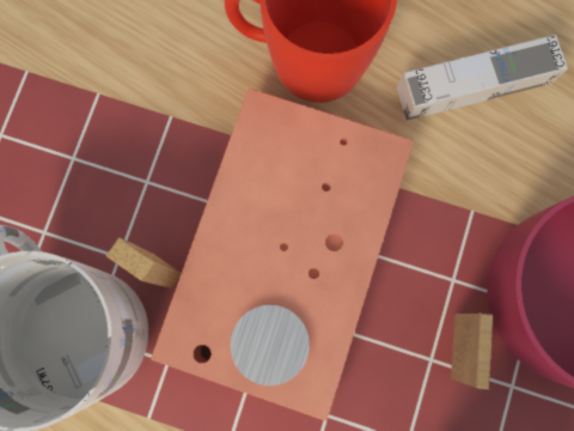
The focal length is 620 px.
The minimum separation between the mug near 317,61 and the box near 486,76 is 0.024 m.
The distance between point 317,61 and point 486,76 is 0.138 m.
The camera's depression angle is 81°.
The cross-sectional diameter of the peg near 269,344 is 0.050 m.
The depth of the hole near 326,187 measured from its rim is 0.006 m.
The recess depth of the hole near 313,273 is 0.005 m.
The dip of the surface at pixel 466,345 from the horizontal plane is 90°.
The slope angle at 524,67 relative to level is 0°.
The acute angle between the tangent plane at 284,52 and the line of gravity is 1°.
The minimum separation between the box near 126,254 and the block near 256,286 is 0.006 m.
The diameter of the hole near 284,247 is 0.006 m.
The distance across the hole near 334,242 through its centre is 0.012 m.
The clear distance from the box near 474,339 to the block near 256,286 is 0.068 m.
